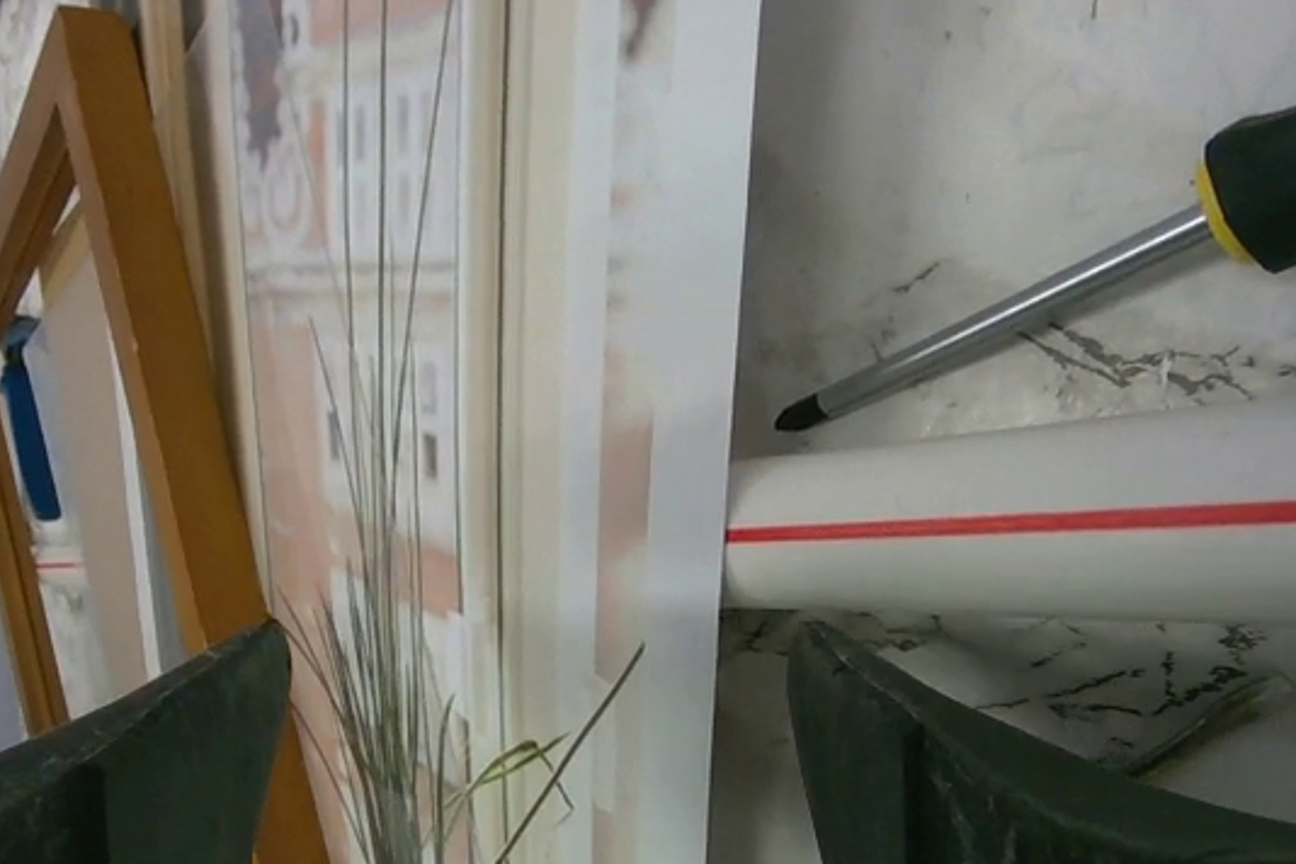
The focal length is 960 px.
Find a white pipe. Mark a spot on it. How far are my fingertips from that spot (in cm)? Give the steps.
Where the fingertips would meet: pixel (533, 644), depth: about 14.9 cm
White pipe: pixel (1197, 513), depth: about 9.8 cm
Forward = object depth - fingertip depth = 9.8 - 14.9 = -5.1 cm
Right of the fingertips: about 7.1 cm
Down from the fingertips: about -2.0 cm
Distance = sqrt(forward^2 + right^2 + down^2) = sqrt((-5.1)^2 + 7.1^2 + (-2.0)^2) = 9.0 cm
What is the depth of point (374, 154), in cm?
20.3
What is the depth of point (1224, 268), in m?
0.12
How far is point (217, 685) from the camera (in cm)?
12.0
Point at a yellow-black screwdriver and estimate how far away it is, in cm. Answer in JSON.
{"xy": [1268, 183], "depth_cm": 10.2}
